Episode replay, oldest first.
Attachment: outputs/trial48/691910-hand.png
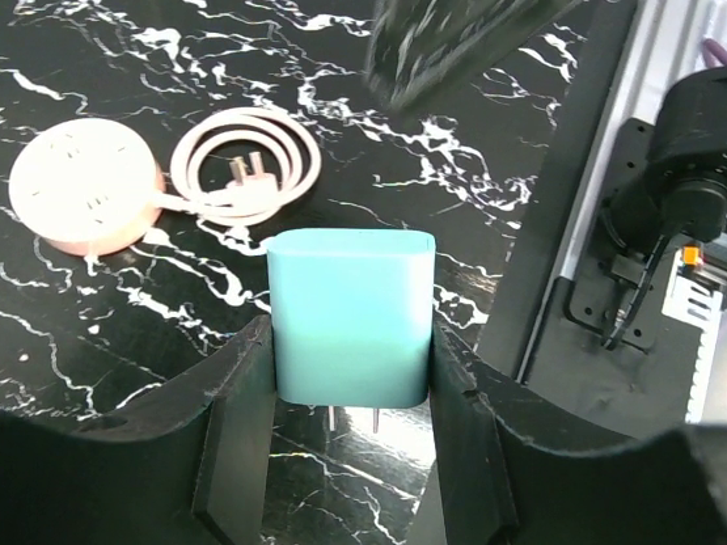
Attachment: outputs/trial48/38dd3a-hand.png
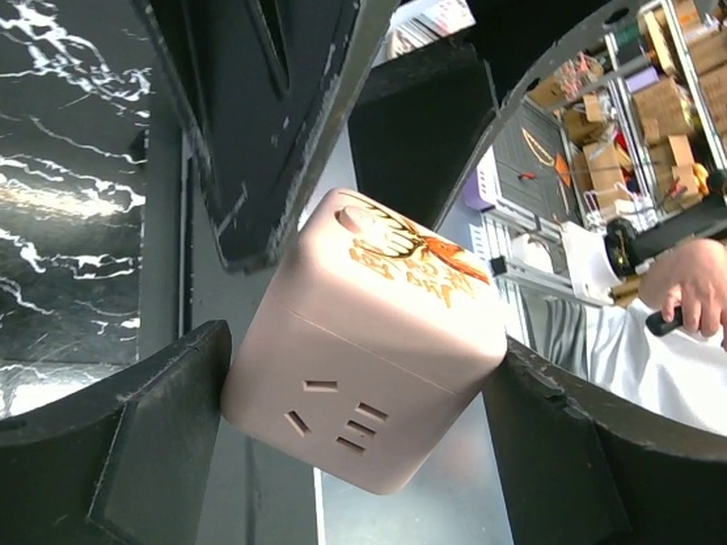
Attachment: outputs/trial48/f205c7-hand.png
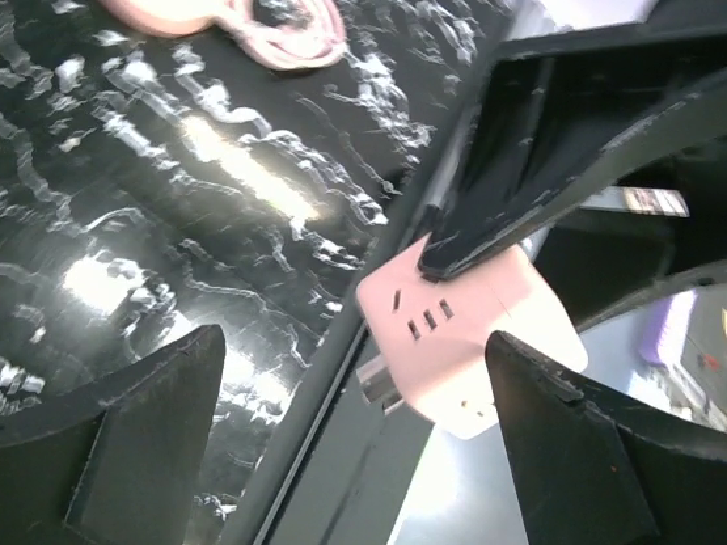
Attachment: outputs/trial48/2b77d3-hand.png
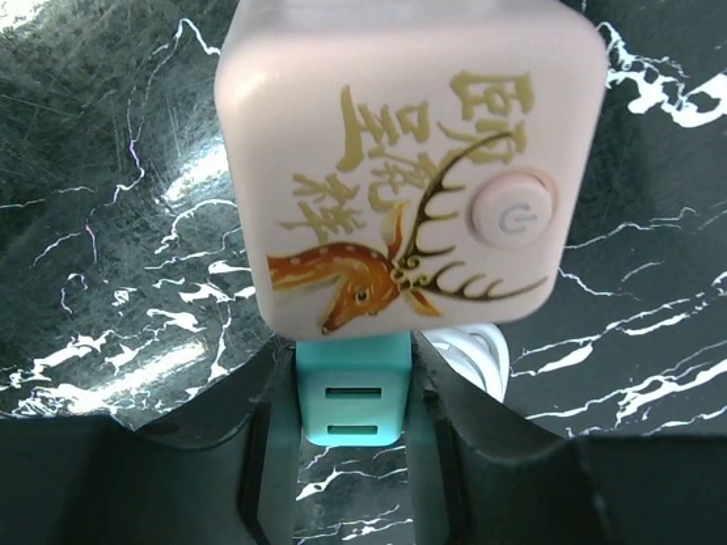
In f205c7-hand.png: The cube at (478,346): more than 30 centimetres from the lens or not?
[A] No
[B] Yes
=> [A] No
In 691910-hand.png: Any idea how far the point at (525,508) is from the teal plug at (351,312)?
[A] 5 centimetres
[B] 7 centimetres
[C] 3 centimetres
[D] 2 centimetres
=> [B] 7 centimetres
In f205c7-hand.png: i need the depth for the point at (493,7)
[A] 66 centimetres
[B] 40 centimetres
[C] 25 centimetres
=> [A] 66 centimetres
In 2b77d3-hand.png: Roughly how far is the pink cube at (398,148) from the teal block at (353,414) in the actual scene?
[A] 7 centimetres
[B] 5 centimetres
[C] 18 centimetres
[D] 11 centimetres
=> [A] 7 centimetres
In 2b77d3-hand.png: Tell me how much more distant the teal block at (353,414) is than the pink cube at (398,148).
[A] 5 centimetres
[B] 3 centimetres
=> [A] 5 centimetres
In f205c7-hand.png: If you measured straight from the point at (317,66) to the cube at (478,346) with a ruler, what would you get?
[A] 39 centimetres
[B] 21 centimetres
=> [A] 39 centimetres
